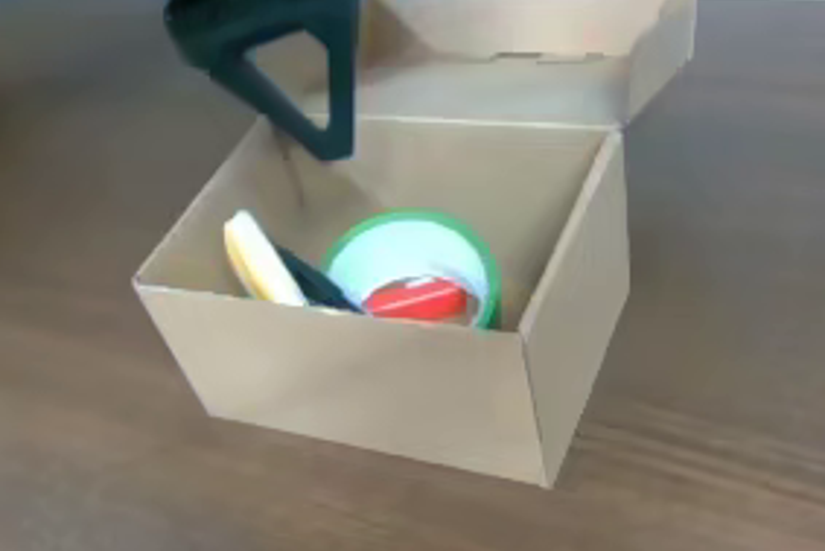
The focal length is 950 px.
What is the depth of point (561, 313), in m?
0.397
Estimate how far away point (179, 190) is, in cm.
66.7
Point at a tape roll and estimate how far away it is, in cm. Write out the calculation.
Location: (412, 243)
Opposite edges: (333, 249), (500, 277)
Size in pixels = sqrt((500 - 333)^2 + (277 - 249)^2) = 169 px
Physical size: about 8.4 cm
Distance from the camera = focal length * physical size / size in pixels = 950 * 8.4 / 169 = 47.2 cm
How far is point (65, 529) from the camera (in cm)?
48.2
